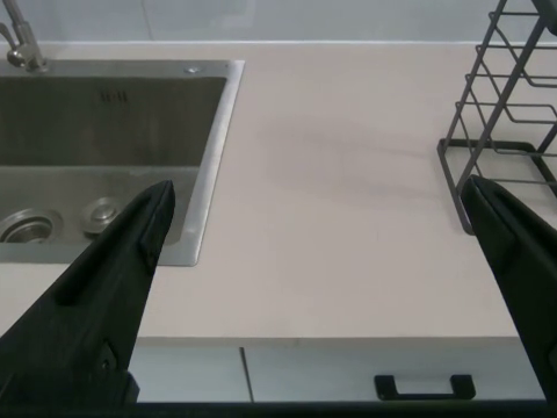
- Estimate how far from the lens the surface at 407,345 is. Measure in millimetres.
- Approximately 297 millimetres.
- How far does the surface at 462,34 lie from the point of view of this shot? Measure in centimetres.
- That's 71.6 centimetres.
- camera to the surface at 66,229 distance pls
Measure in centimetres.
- The camera is 60.5 centimetres from the surface at 66,229.
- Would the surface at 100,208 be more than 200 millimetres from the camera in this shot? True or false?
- true
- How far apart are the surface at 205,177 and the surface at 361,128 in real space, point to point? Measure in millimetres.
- Around 216 millimetres.
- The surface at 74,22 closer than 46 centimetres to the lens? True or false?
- false
